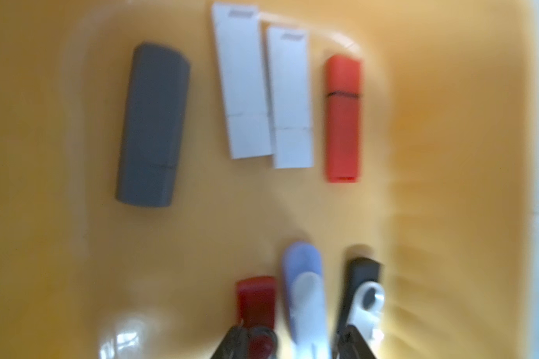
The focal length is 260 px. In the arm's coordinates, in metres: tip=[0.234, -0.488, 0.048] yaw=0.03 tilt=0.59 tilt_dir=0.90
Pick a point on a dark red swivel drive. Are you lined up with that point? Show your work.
Dark red swivel drive: pixel (257, 303)
Going straight down, the gripper lands at: (279, 310)
Offset right in the picture ≈ -0.010 m
Offset up in the picture ≈ 0.004 m
Picture right, in the arm's axes = (cos(yaw), sin(yaw)) = (cos(0.03), sin(0.03)) = (1.000, 0.030)
Picture up, in the arm's axes = (-sin(yaw), cos(yaw)) = (-0.030, 1.000)
Move = offset right × picture right + offset up × picture up = -0.010 × (1.000, 0.030) + 0.004 × (-0.030, 1.000) = (-0.010, 0.004) m
Target = tip + move = (0.234, -0.488) + (-0.010, 0.004) = (0.224, -0.484) m
Distance to move = √((-0.010)² + 0.004²) = 0.011 m
Lined up (within 0.02 m)? 0.011 < 0.02, so yes
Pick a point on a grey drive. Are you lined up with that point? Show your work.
Grey drive: pixel (153, 125)
Going straight down, the gripper lands at: (279, 310)
Offset right in the picture ≈ -0.047 m
Offset up in the picture ≈ 0.071 m
Picture right, in the arm's axes = (cos(yaw), sin(yaw)) = (cos(0.03), sin(0.03)) = (1.000, 0.030)
Picture up, in the arm's axes = (-sin(yaw), cos(yaw)) = (-0.030, 1.000)
Move = offset right × picture right + offset up × picture up = -0.047 × (1.000, 0.030) + 0.071 × (-0.030, 1.000) = (-0.049, 0.070) m
Target = tip + move = (0.234, -0.488) + (-0.049, 0.070) = (0.185, -0.418) m
Distance to move = √((-0.049)² + 0.070²) = 0.085 m
Lined up (within 0.02 m)? 0.085 ≥ 0.02, so no
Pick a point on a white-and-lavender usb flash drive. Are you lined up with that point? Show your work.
White-and-lavender usb flash drive: pixel (305, 299)
Going straight down, the gripper lands at: (279, 310)
Offset right in the picture ≈ 0.009 m
Offset up in the picture ≈ 0.006 m
Picture right, in the arm's axes = (cos(yaw), sin(yaw)) = (cos(0.03), sin(0.03)) = (1.000, 0.030)
Picture up, in the arm's axes = (-sin(yaw), cos(yaw)) = (-0.030, 1.000)
Move = offset right × picture right + offset up × picture up = 0.009 × (1.000, 0.030) + 0.006 × (-0.030, 1.000) = (0.009, 0.006) m
Target = tip + move = (0.234, -0.488) + (0.009, 0.006) = (0.243, -0.482) m
Distance to move = √(0.009² + 0.006²) = 0.011 m
Lined up (within 0.02 m)? 0.011 < 0.02, so yes
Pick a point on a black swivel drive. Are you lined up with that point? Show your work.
Black swivel drive: pixel (360, 283)
Going straight down, the gripper lands at: (279, 310)
Offset right in the picture ≈ 0.040 m
Offset up in the picture ≈ 0.007 m
Picture right, in the arm's axes = (cos(yaw), sin(yaw)) = (cos(0.03), sin(0.03)) = (1.000, 0.030)
Picture up, in the arm's axes = (-sin(yaw), cos(yaw)) = (-0.030, 1.000)
Move = offset right × picture right + offset up × picture up = 0.040 × (1.000, 0.030) + 0.007 × (-0.030, 1.000) = (0.040, 0.008) m
Target = tip + move = (0.234, -0.488) + (0.040, 0.008) = (0.274, -0.480) m
Distance to move = √(0.040² + 0.008²) = 0.041 m
Lined up (within 0.02 m)? 0.041 ≥ 0.02, so no
